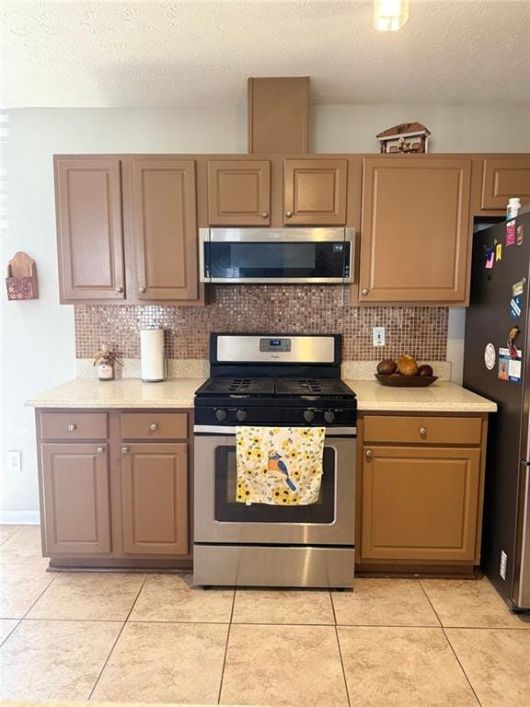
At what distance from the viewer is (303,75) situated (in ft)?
7.62

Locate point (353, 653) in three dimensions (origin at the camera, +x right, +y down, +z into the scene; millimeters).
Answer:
(357, 1203, 1762)

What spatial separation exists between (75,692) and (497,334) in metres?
2.32

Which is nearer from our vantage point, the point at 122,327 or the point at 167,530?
the point at 167,530

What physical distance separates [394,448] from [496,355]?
680mm

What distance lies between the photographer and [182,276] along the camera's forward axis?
2402 mm

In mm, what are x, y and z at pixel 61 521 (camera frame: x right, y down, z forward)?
(-1036, 854, 2230)

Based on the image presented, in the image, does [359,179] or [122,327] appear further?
[122,327]

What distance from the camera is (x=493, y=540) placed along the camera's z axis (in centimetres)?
216

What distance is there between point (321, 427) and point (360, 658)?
0.93 metres

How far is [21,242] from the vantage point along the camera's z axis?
2.73 m

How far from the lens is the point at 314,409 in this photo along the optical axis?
2084 mm

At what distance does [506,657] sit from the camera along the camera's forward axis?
1.74 m

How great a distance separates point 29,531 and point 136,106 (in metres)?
2.71

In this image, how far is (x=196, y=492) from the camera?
2129mm

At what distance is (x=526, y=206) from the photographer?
74.7 inches

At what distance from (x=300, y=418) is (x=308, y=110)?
166 cm

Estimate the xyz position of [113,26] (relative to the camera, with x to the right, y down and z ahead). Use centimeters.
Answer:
(-66, -144, 192)

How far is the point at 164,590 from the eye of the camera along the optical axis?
7.09ft

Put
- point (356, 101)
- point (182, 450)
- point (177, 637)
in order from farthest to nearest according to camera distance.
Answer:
point (356, 101) → point (182, 450) → point (177, 637)

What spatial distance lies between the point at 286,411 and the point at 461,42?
6.19 ft

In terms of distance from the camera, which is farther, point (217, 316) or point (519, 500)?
point (217, 316)

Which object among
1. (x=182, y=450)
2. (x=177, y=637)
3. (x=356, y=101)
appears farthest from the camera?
(x=356, y=101)
